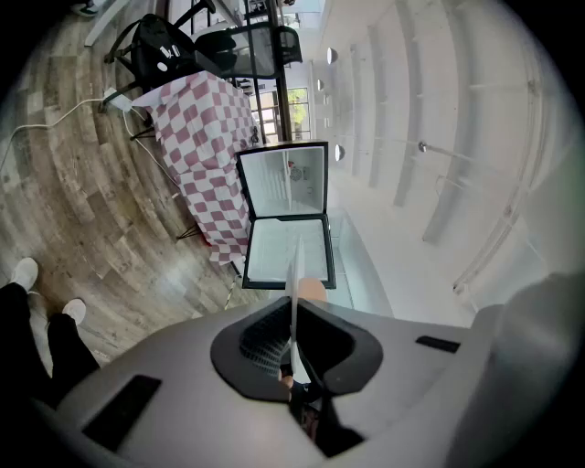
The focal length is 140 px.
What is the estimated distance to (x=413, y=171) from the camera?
7.555ft

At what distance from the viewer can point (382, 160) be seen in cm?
328.7

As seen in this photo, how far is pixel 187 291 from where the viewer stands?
1.06 metres

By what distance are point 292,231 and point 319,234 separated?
0.15m

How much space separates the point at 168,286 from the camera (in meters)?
0.86

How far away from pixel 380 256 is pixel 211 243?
8.079 ft

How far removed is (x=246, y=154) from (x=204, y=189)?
28.7 centimetres

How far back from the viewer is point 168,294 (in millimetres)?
843

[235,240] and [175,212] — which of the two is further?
[175,212]

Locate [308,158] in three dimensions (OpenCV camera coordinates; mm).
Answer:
(105, -460, 805)

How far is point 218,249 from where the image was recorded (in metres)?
0.93

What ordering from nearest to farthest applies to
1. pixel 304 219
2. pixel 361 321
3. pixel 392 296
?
pixel 361 321
pixel 304 219
pixel 392 296

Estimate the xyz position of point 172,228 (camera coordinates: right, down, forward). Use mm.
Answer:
(-1012, -22, 955)

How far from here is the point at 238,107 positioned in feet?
2.07

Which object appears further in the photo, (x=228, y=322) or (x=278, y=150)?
(x=278, y=150)

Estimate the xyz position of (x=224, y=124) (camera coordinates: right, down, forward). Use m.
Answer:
(-0.322, -0.511, 0.523)

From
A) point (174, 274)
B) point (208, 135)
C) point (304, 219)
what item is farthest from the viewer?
point (174, 274)

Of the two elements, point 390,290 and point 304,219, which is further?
point 390,290

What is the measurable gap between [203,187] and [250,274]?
511 millimetres

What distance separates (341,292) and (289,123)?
3.77 meters

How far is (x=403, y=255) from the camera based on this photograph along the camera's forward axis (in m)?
2.04

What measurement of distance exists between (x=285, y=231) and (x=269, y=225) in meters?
0.10

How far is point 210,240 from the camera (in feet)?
2.88
